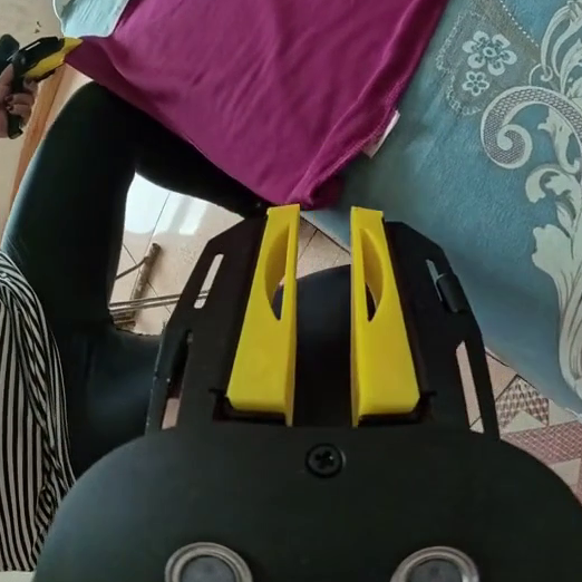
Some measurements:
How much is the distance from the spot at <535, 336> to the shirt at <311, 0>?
35 centimeters

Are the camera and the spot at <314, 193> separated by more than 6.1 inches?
yes

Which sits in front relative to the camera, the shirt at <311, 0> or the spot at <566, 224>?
the spot at <566, 224>

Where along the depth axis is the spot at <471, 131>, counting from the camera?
17 centimeters

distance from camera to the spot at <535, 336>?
17 centimeters

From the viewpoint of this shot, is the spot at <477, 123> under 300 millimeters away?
yes

